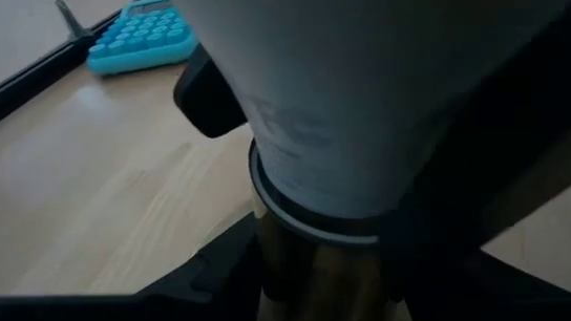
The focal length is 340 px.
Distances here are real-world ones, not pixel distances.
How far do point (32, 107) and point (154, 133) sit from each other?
15.8cm

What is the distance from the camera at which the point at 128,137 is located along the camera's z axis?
10.03 inches

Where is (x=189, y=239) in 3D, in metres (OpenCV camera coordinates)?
(-0.049, 0.041, 0.175)

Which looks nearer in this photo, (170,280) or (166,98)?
(170,280)

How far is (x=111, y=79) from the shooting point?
1.106 feet

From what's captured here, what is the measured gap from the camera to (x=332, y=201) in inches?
2.64

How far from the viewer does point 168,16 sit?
0.367 metres

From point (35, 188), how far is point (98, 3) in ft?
1.398

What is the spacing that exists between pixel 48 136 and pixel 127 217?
0.454 ft

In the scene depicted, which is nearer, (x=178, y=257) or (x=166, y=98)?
(x=178, y=257)

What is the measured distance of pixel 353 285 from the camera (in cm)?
7.7

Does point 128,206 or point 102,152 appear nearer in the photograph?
point 128,206

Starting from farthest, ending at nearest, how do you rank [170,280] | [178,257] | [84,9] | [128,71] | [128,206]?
1. [84,9]
2. [128,71]
3. [128,206]
4. [178,257]
5. [170,280]

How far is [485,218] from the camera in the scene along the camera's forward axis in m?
0.050

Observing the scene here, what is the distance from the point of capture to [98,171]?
0.760ft

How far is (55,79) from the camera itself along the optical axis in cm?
35.5

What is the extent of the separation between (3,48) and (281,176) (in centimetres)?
54.7

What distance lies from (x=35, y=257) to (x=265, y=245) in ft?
0.546

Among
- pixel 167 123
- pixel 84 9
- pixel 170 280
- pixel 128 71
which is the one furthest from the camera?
pixel 84 9

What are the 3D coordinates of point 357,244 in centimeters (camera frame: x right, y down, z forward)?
(1.5, 1.7, 6.8)

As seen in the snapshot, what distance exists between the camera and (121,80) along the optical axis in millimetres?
331

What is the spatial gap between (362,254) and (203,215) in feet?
0.429

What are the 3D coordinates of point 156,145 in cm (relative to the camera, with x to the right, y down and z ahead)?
(-9.0, -1.1, 24.1)
